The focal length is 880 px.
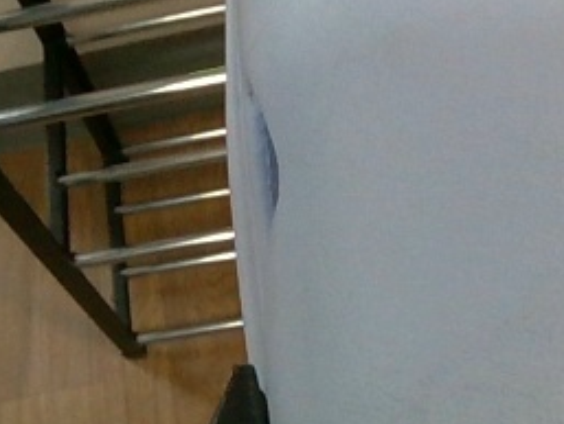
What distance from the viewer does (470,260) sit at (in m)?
0.074

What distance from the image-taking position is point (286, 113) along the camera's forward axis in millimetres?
89

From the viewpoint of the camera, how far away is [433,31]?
3.43 inches

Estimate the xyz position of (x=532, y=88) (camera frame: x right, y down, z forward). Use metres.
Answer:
(0.023, -0.011, 0.083)

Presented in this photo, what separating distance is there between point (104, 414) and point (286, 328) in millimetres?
619

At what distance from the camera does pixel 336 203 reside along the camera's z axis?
8.1 centimetres

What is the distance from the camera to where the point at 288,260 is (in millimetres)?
84

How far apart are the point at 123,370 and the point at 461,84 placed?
2.063ft

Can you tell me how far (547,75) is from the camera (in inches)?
3.29

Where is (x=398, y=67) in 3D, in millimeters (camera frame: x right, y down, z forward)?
(11, -14, 85)

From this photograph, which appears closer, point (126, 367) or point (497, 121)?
point (497, 121)

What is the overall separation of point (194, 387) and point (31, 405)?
0.132 m

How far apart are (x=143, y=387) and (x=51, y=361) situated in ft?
0.272

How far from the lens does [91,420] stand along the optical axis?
2.187ft

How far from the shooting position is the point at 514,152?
0.259ft

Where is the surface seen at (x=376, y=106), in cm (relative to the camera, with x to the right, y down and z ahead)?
(0.9, -1.0, 8.4)

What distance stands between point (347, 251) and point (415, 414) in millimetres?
16

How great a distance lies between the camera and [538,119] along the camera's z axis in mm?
81

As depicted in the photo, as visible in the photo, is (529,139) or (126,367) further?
(126,367)
